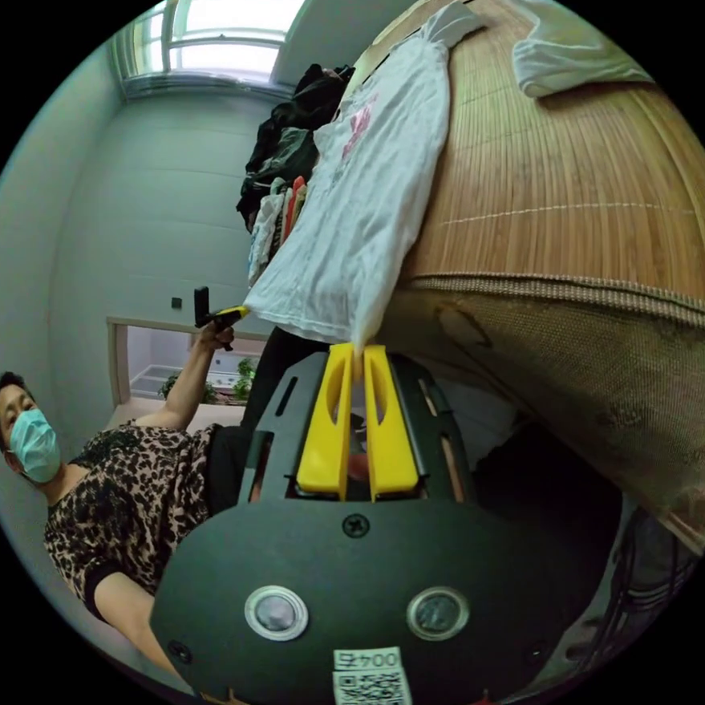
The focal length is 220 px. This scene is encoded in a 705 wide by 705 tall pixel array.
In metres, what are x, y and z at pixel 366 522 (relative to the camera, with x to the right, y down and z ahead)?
(0.003, 0.042, 0.045)

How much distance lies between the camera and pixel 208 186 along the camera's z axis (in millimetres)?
1710

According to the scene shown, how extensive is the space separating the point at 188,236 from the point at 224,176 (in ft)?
2.48

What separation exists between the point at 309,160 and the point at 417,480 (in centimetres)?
124.0

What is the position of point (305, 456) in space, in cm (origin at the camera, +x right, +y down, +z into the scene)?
(-1.5, 3.3, 6.6)

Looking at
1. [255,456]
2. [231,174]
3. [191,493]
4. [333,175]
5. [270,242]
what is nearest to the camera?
[255,456]

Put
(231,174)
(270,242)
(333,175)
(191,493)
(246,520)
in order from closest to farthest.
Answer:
1. (246,520)
2. (191,493)
3. (333,175)
4. (270,242)
5. (231,174)

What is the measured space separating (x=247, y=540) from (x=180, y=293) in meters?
2.72

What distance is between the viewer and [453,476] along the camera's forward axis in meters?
0.06

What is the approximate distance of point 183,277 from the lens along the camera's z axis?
1913 millimetres

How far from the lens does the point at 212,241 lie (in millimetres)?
1945

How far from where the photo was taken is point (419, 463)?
63 millimetres

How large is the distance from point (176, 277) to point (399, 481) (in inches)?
107.78

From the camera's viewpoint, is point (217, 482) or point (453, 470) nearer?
point (453, 470)

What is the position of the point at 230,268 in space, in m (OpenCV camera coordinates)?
(-1.319, -0.909, 2.128)

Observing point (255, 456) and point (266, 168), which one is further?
point (266, 168)

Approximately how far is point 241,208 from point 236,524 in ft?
5.54

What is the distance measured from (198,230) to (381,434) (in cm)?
272.9

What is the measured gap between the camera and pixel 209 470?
12.98 inches

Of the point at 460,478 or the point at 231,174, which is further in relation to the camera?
the point at 231,174

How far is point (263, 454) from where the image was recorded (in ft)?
0.22

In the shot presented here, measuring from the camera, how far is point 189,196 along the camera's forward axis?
165.0 cm

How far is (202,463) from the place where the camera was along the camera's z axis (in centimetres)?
33.4
